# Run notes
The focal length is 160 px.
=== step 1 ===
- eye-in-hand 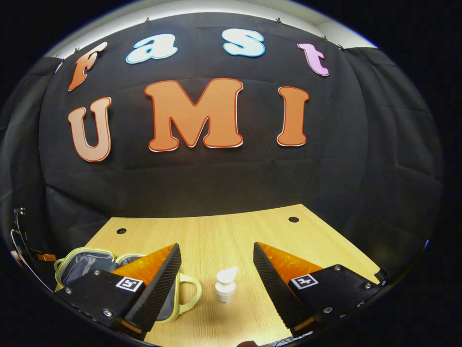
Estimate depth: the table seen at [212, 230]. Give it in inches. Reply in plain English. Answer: About 25.7 inches from the camera.
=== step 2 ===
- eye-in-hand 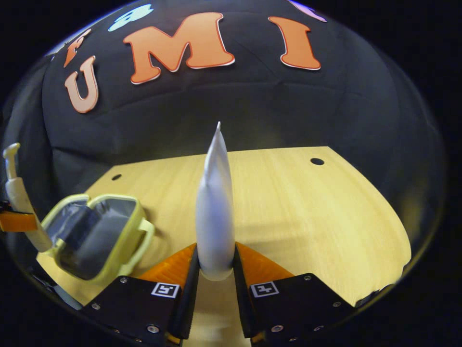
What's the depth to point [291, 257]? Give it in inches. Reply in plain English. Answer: Point [291, 257] sits about 9.8 inches away.
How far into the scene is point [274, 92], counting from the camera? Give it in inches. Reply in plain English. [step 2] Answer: About 18.9 inches from the camera.
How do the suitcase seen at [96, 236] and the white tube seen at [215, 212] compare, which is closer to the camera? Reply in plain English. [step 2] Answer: Should be the white tube.
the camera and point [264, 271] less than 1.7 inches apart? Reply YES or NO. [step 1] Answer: NO.
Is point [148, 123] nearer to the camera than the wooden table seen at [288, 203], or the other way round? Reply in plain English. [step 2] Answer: the wooden table seen at [288, 203]
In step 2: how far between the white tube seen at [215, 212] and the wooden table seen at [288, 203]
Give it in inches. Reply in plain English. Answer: About 13.3 inches.
